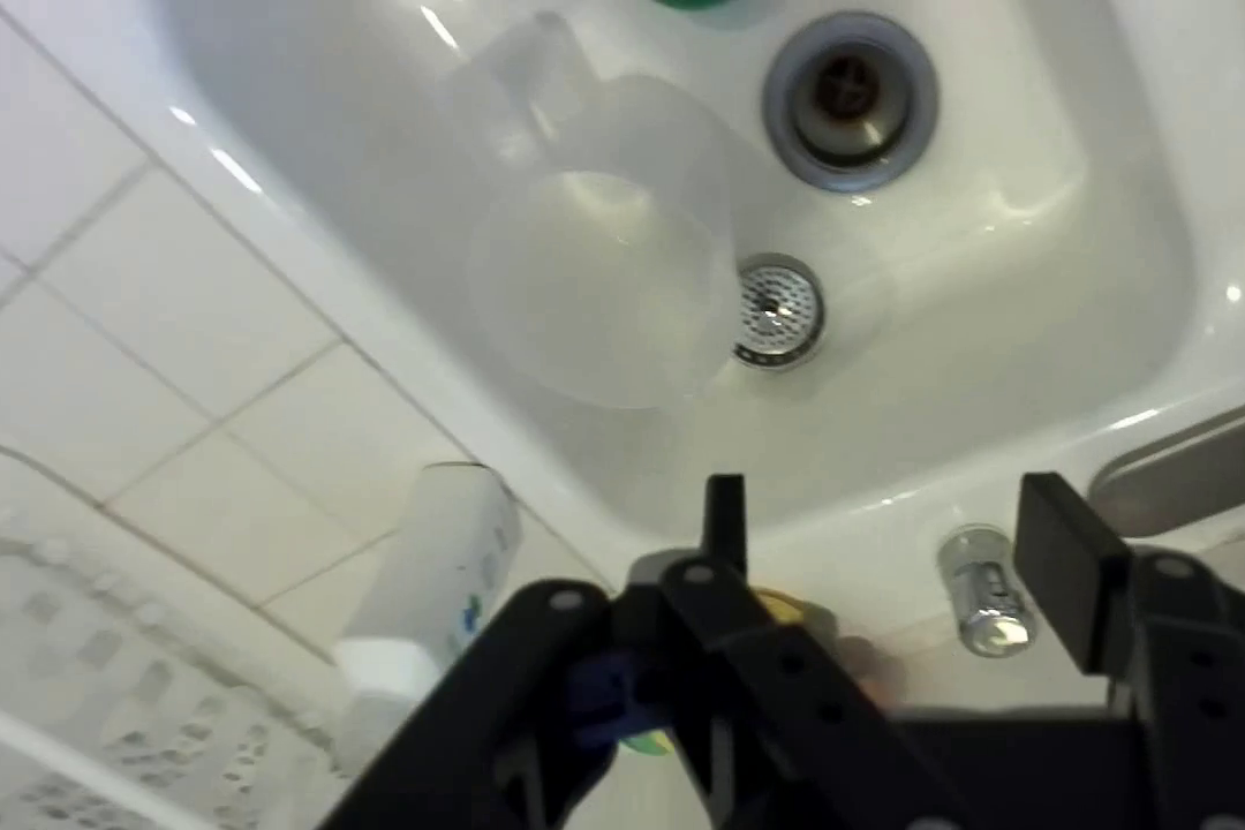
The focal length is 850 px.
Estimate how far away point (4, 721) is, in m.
0.501
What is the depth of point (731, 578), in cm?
12.3
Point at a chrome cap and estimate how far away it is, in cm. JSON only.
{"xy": [990, 593], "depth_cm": 45.7}
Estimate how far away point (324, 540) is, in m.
0.537
